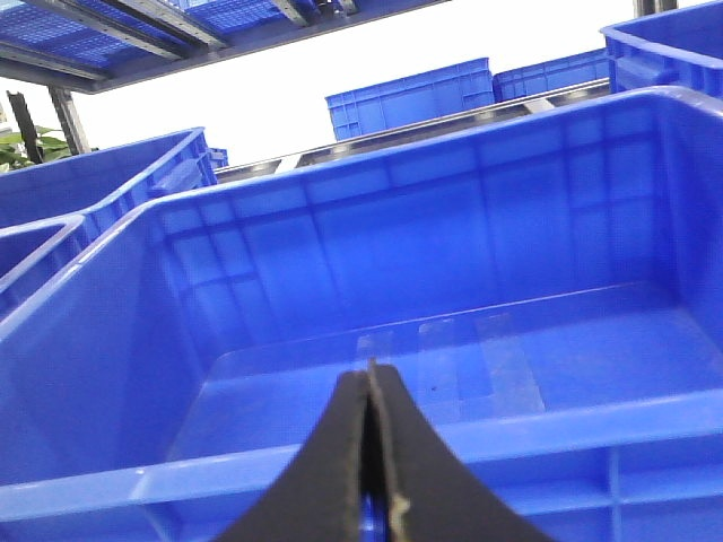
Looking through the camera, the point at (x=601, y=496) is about 15.7 centimetres away.
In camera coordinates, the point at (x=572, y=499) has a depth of 16.0 centimetres.
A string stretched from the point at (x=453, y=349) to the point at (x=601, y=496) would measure 27.9 centimetres.
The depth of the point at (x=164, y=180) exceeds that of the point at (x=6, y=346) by 29.8 centimetres.
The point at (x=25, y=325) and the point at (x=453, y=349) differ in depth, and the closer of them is the point at (x=25, y=325).
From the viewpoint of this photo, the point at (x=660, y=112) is 38.5 centimetres away.
